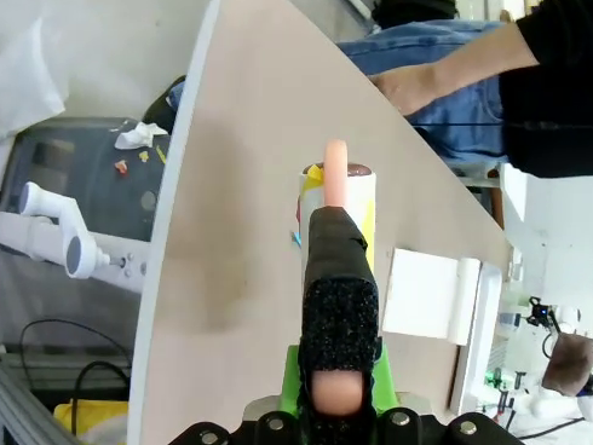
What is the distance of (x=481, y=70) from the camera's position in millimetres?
613

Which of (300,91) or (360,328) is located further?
(300,91)

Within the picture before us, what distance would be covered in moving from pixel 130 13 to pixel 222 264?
1106mm

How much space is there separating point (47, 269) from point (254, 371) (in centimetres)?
87.5

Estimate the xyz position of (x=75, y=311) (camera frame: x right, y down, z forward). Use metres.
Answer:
(-0.579, 0.231, 1.038)

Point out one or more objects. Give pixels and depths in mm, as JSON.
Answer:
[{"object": "table", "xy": [253, 175], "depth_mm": 316}]

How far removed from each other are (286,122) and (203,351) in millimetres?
185

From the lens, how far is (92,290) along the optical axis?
108.3 cm

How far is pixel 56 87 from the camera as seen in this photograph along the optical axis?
71.2 cm

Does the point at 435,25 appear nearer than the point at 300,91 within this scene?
No

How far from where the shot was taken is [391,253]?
1.723ft

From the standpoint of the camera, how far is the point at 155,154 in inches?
30.28

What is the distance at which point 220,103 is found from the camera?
0.936ft

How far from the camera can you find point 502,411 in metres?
1.952

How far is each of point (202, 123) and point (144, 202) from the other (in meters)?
0.531

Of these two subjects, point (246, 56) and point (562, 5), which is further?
point (562, 5)

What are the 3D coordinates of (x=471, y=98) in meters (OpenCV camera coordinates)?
(0.305, -0.218, 0.707)

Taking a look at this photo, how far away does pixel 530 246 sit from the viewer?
348.5 centimetres
